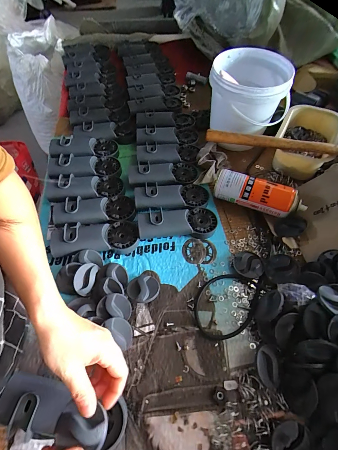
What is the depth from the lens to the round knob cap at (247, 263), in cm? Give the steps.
Edge pixels: (232, 265), (263, 265)
Real size across the line of sight ≈ 6.0 cm
Size in pixels = 263 - 232 = 31 px
Focal length ≈ 240 px
Depth = focal length · real size / size in pixels = 240 · 6.0 / 31 = 46.5 cm
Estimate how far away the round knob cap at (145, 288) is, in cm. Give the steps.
Edge pixels: (126, 289), (160, 289)
Real size across the line of sight ≈ 6.0 cm
Size in pixels = 160 - 126 = 34 px
Depth = focal length · real size / size in pixels = 240 · 6.0 / 34 = 42.4 cm
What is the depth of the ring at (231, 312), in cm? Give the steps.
Edge pixels: (193, 307), (256, 307)
Real size across the line of sight ≈ 11.1 cm
Size in pixels = 256 - 193 = 63 px
Depth = focal length · real size / size in pixels = 240 · 11.1 / 63 = 42.3 cm
